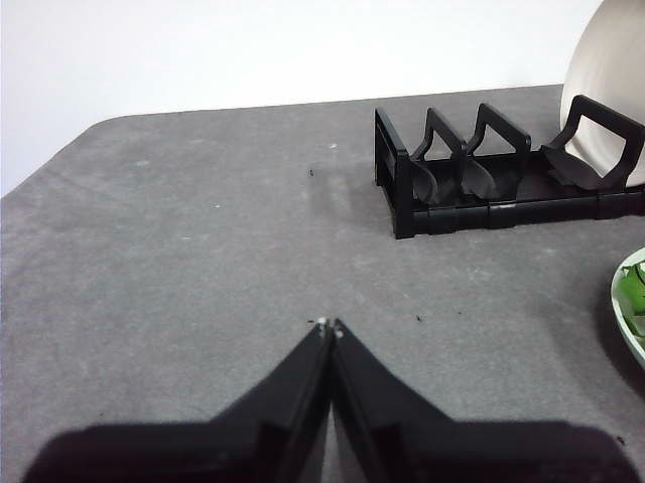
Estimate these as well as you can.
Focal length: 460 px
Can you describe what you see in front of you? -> I see a grey tabletop against a white background. A black rack stands toward the back right, with a large off-white round item, possibly a plate, in it at the edge of the view. Part of a pale dish holding something green shows at the right edge, and my dark gripper is at the bottom.
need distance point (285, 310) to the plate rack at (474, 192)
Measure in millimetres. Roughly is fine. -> 213
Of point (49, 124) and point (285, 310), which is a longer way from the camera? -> point (49, 124)
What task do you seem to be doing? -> Possibly handling dishes near a rack
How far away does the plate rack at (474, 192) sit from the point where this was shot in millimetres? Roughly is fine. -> 423
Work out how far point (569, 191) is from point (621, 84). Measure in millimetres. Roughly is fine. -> 122
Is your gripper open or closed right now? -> It looks closed
